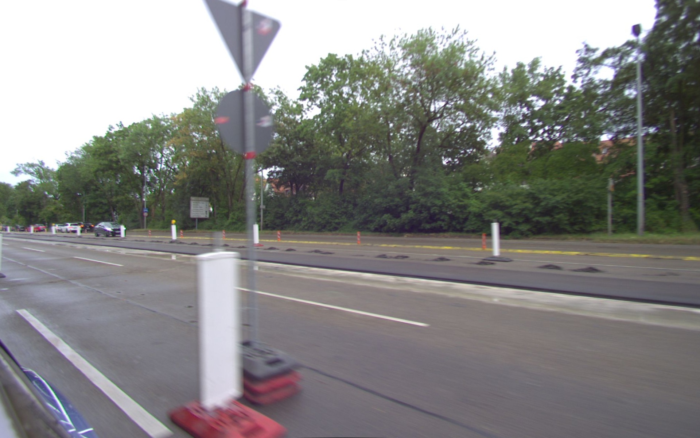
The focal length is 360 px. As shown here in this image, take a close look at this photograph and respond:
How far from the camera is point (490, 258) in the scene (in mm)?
12369

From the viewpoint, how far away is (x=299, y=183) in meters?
37.3

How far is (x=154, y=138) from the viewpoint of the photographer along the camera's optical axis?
4565 cm

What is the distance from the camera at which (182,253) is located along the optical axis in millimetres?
18213

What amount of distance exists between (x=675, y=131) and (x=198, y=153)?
4182 centimetres

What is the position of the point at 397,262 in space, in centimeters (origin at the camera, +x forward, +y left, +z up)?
(1223, -177, -147)

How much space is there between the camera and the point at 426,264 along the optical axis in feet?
37.7

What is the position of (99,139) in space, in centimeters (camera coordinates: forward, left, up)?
(5750, 3868, 1204)

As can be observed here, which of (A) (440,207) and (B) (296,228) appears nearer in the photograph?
(A) (440,207)

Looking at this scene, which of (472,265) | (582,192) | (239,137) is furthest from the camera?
(582,192)

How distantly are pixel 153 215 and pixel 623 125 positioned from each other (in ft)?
203

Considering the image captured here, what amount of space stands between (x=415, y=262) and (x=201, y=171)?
135 feet

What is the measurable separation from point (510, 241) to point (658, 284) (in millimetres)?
13558

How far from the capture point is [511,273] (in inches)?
369

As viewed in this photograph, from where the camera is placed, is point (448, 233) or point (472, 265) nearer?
point (472, 265)

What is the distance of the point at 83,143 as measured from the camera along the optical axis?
71.5m

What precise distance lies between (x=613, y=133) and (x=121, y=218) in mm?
70590

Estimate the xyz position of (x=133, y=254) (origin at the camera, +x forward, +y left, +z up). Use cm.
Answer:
(1850, 1074, -179)

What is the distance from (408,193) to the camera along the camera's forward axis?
29375 mm

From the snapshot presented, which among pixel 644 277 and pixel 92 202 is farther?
pixel 92 202

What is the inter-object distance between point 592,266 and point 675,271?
74.1 inches

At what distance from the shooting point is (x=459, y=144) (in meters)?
31.4

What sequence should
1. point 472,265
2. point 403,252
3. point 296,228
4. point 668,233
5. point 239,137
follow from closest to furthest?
point 239,137
point 472,265
point 403,252
point 668,233
point 296,228
